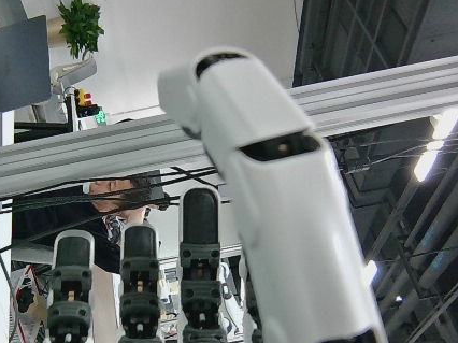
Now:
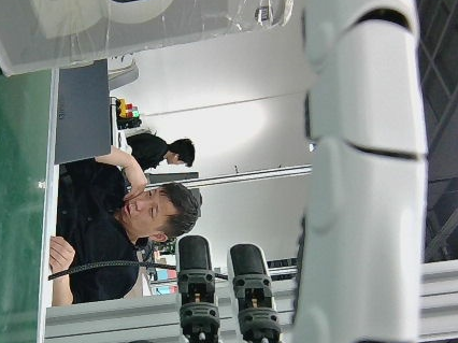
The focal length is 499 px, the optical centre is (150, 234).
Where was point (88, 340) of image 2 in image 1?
[6, 168]
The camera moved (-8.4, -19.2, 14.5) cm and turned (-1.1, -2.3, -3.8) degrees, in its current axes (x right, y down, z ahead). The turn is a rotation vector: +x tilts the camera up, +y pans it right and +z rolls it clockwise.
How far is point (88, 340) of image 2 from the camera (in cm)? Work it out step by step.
In image 1: (6, 168)
Lens distortion: small
Corrected for the turn = (6, 168) rotated by (1.1, 2.3, 3.8) degrees = (32, 150)
Shift in y = 150 - 340 = -190 px
Pixels from centre = 150 - 234 = -84 px
Depth = (focal length * move down - pixels from centre * move ahead) / shift = (499 * (-19.2) - (-84) * 14.5) / (-190) = (-9580.8 - (-1218)) / (-190) = -8362.8 / (-190) = 44.0 cm
